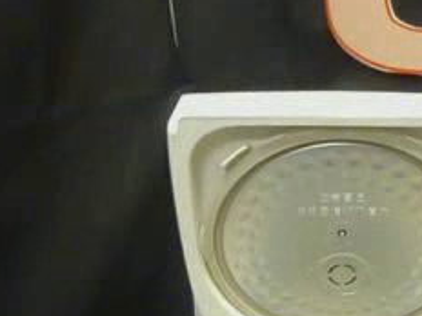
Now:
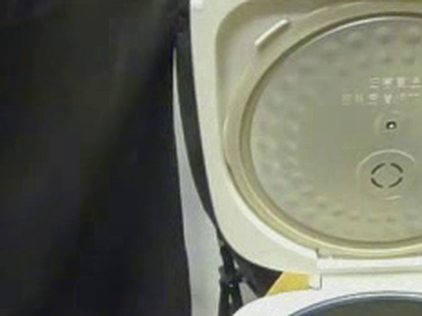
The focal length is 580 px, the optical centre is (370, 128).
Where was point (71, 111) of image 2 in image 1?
[88, 199]
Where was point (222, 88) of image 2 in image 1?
[198, 199]
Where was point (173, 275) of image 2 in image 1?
out of view
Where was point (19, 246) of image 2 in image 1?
out of view
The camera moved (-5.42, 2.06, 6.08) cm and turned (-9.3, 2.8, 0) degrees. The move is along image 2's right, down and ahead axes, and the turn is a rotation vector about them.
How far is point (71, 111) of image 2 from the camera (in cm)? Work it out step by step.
In image 1: (88, 199)
Lens distortion: too large to triangulate
Estimated depth ≈ 74.7 cm
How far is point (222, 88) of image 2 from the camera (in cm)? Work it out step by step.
In image 1: (198, 199)
Lens distortion: too large to triangulate
Estimated depth ≈ 33.4 cm
